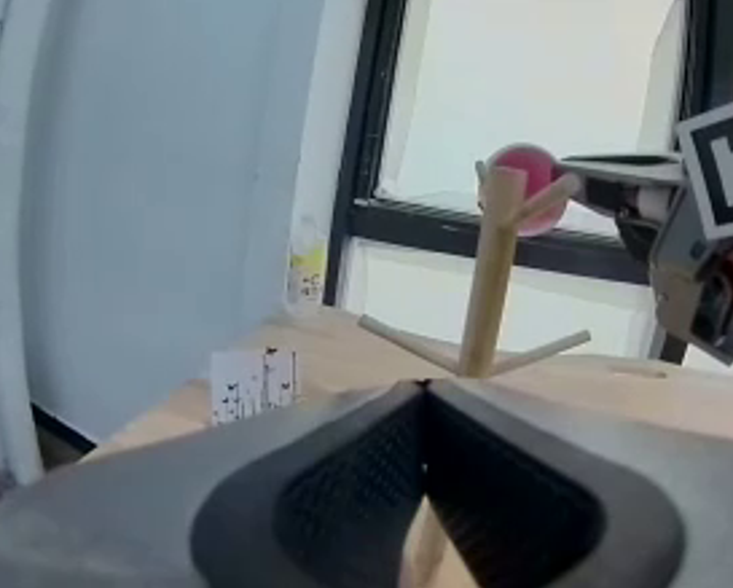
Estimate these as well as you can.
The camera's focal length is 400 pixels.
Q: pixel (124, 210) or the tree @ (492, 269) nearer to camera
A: For pixel (124, 210) versus the tree @ (492, 269), closer to the camera is the tree @ (492, 269).
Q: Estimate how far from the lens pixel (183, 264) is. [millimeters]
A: Pixel (183, 264) lies at roughly 885 mm from the camera.
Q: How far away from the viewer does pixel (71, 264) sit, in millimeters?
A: Pixel (71, 264) has a depth from the camera of 999 mm.
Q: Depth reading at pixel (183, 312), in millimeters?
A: From the viewpoint of this photo, pixel (183, 312) is 923 mm away.
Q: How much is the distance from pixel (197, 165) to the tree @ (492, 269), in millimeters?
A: Straight-line distance, pixel (197, 165) to the tree @ (492, 269): 768 mm.
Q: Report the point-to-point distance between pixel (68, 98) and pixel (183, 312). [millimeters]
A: A string stretched from pixel (68, 98) to pixel (183, 312) would measure 645 mm.
